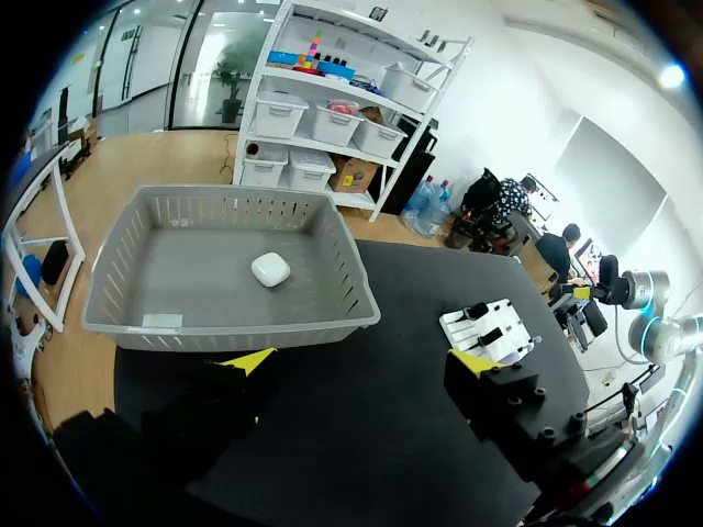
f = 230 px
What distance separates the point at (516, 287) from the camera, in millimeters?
The camera is 639 mm from the point at (516, 287).
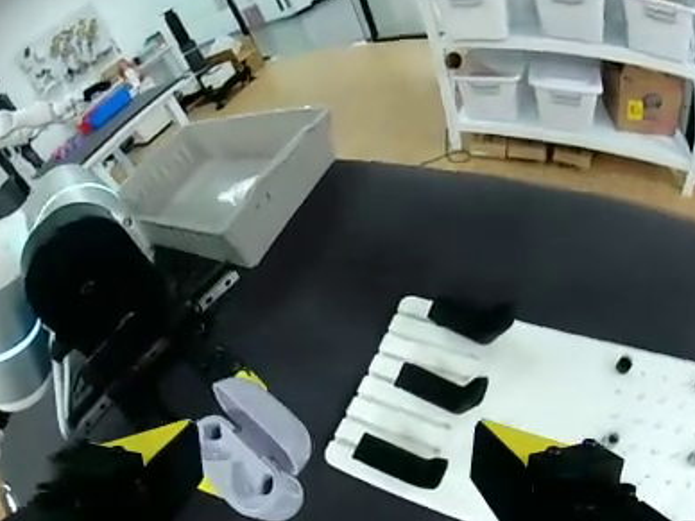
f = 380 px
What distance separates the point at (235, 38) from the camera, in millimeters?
The camera is 3510 mm from the point at (235, 38).
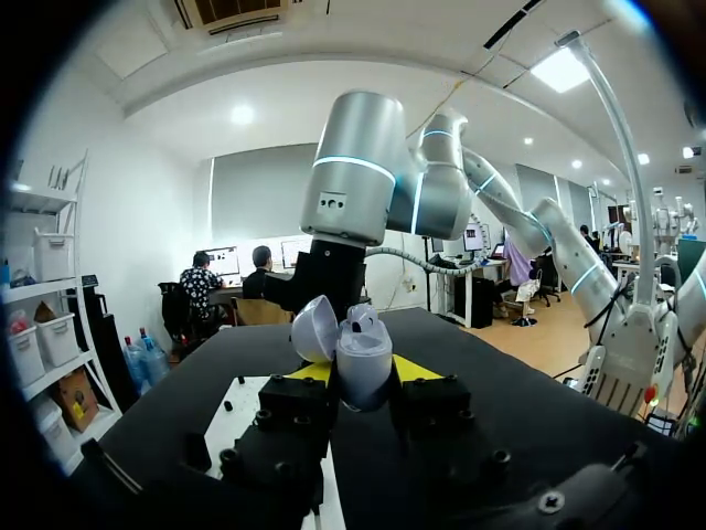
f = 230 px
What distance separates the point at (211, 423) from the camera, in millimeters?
The camera is 206 mm from the point at (211, 423).
